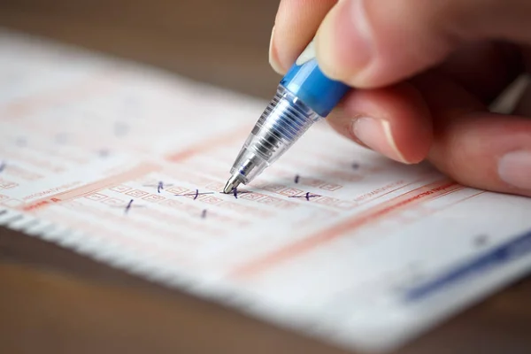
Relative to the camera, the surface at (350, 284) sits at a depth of 16.7 centimeters.
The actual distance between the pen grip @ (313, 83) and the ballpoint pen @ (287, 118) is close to 0.9 centimeters.
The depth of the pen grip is 19.7 centimeters.
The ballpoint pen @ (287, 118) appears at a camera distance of 20.2 centimeters.
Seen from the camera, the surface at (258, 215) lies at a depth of 19.0 centimeters.
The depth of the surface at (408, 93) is 20.8 centimeters.
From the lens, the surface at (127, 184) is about 20.7 centimeters away.
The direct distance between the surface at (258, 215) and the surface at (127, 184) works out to 3.1 centimeters.
